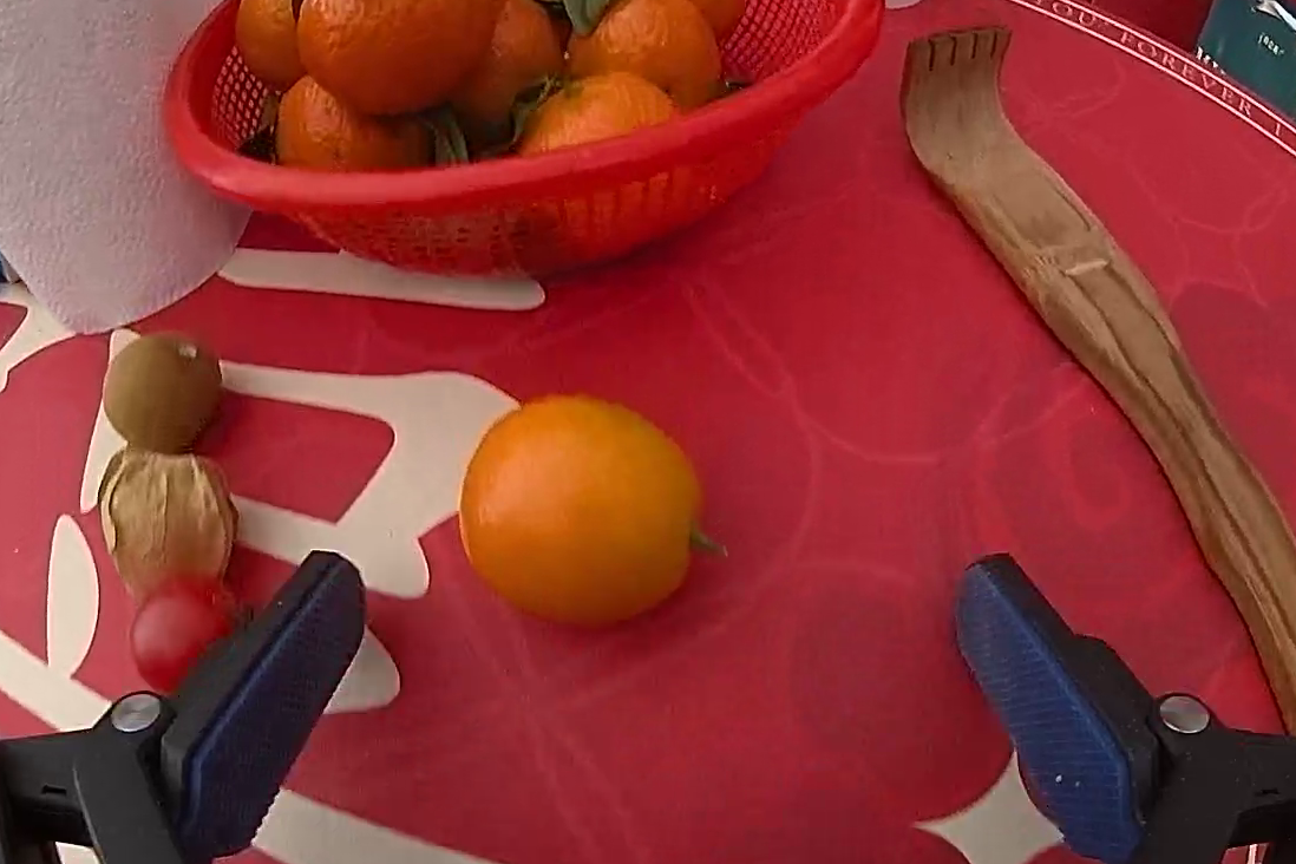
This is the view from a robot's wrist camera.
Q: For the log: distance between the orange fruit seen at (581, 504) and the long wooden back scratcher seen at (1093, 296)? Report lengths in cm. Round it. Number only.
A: 12
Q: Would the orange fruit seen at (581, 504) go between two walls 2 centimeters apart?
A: no
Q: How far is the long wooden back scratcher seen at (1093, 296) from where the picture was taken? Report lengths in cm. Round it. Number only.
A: 14
